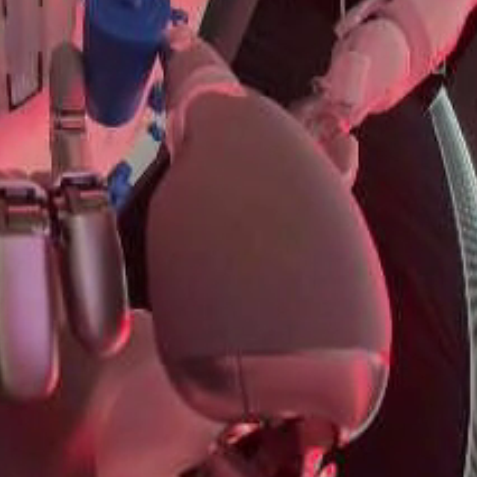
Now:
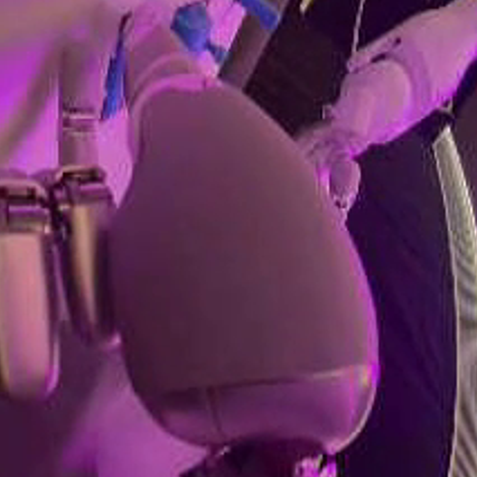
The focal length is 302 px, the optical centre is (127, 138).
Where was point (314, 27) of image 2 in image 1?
[299, 1]
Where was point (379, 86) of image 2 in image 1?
[372, 49]
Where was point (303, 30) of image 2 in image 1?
[288, 4]
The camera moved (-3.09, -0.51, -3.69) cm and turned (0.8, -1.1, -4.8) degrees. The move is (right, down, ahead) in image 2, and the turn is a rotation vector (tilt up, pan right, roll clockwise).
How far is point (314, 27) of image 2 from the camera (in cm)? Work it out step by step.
Same point in image 1: (299, 1)
Lens distortion: too large to triangulate
Estimated depth: about 177.4 cm
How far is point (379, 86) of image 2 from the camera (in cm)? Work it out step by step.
Same point in image 1: (372, 49)
Lens distortion: too large to triangulate
Estimated depth: about 32.7 cm
